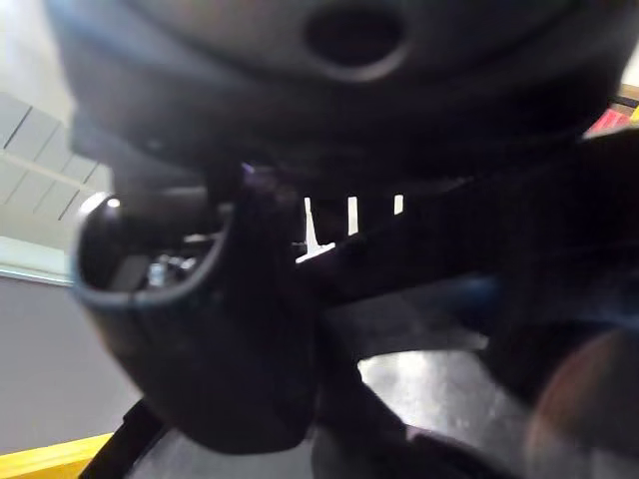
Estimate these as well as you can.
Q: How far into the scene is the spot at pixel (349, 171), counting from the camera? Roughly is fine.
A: 65mm.
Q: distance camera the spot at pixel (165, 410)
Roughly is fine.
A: 67mm.
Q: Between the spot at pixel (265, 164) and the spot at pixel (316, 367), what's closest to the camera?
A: The spot at pixel (265, 164).
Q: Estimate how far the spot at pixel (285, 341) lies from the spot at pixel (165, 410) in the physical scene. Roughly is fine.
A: 30mm.
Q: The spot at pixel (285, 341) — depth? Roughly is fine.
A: 70mm.
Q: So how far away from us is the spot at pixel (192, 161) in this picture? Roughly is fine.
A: 57mm.
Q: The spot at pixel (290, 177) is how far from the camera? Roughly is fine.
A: 67mm.
